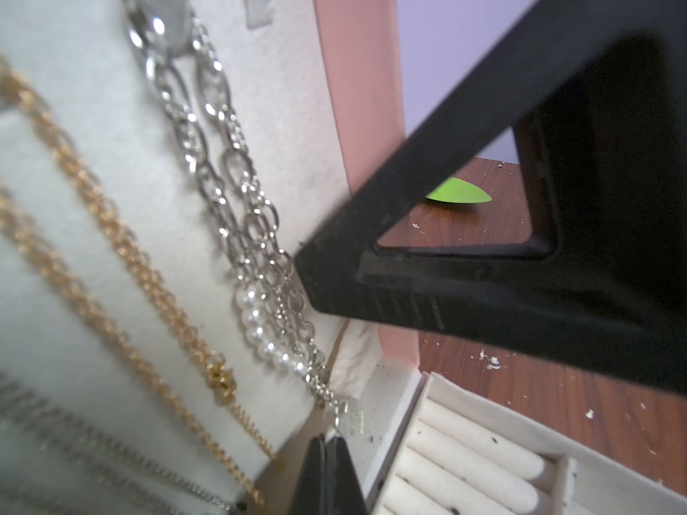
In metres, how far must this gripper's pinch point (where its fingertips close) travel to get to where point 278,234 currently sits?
0.064

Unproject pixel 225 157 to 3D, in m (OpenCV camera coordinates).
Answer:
(-0.026, -0.020, 0.062)

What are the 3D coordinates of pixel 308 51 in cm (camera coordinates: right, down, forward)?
(-0.9, -4.8, 7.4)

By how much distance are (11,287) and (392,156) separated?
6.9 cm

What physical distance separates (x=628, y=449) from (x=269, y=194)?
26.8 cm

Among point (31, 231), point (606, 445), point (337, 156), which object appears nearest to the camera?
point (31, 231)

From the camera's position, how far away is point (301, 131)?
0.077 meters

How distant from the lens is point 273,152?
0.072m

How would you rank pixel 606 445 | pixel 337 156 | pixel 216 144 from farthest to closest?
1. pixel 606 445
2. pixel 337 156
3. pixel 216 144

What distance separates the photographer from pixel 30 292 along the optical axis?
39 millimetres

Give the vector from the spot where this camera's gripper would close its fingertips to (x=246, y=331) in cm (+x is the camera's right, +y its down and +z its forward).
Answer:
(-1.9, -3.7, -1.6)

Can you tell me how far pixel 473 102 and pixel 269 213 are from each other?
4.9cm

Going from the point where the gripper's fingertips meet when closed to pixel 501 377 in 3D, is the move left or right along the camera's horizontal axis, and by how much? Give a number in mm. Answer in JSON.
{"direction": "right", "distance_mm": 127}

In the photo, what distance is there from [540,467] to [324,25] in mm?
205

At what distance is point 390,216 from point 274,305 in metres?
0.039

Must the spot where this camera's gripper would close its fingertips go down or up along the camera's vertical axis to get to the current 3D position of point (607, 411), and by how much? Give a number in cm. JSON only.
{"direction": "down", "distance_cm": 4.4}

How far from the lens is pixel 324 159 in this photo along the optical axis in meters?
0.086

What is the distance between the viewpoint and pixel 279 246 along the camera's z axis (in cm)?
7.8

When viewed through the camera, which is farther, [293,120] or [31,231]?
[293,120]

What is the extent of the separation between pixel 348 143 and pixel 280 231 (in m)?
0.034

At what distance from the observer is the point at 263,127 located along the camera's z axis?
0.068 m

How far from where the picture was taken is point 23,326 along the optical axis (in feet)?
0.128

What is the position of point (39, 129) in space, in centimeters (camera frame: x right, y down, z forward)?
(-4.3, -1.7, 3.8)

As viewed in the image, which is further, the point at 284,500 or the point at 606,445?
the point at 606,445

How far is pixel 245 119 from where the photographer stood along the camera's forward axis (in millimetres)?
64

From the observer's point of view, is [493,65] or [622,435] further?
[622,435]

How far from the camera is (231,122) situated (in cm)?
6.1
